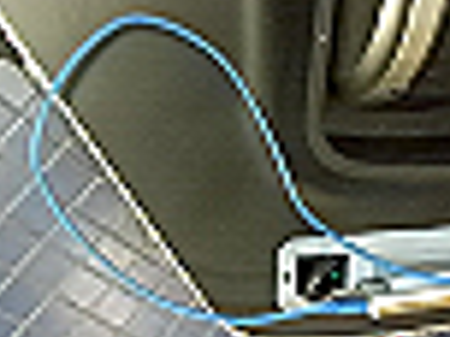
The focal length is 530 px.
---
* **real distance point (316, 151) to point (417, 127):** 131 mm.
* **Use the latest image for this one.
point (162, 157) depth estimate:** 312 mm.
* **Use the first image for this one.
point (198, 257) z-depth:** 325 mm.
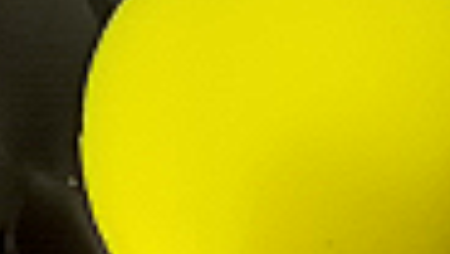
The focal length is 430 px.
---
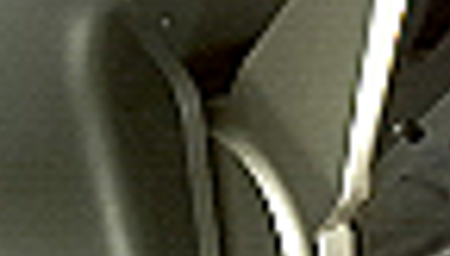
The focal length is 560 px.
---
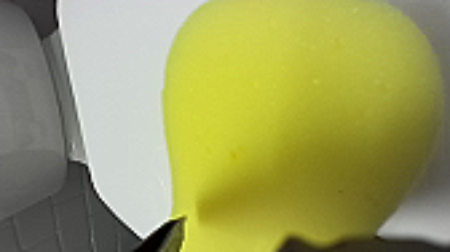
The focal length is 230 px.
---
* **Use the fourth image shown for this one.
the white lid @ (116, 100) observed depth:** 298 mm.
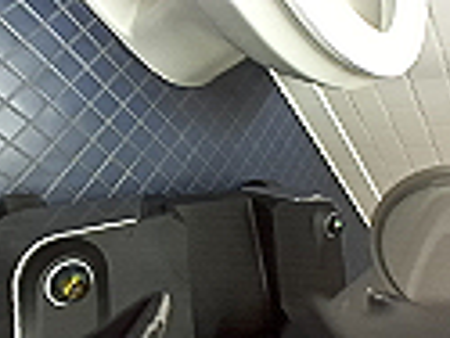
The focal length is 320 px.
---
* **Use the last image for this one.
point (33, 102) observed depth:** 605 mm.
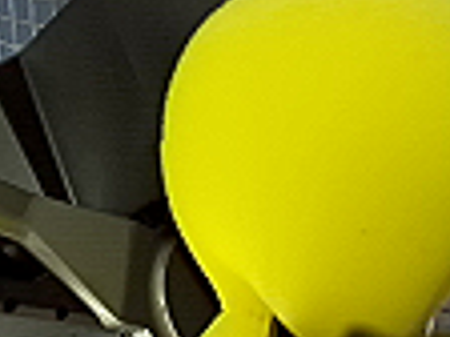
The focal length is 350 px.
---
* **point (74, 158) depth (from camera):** 414 mm.
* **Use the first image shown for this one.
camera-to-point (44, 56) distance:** 290 mm.
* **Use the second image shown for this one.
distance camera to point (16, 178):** 334 mm.
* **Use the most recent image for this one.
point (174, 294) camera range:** 263 mm.
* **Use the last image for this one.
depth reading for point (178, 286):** 267 mm.
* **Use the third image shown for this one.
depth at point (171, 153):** 249 mm.
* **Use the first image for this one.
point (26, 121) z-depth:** 591 mm.
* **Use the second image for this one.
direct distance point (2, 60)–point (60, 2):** 72 mm.
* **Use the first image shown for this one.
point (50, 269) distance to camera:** 633 mm.
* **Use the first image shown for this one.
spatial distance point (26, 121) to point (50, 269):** 170 mm.
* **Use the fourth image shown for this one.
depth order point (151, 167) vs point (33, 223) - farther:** Point (33, 223).
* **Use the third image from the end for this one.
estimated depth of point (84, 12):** 285 mm.
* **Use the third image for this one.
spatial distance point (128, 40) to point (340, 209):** 120 mm.
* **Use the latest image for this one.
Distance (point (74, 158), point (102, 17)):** 158 mm.
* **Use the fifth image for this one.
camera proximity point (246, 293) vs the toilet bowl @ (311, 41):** The toilet bowl @ (311, 41).
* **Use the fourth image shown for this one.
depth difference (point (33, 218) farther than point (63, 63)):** 234 mm.
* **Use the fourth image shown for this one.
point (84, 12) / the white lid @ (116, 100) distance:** 113 mm.
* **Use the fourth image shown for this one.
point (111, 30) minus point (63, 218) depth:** -333 mm.
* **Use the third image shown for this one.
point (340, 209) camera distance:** 217 mm.
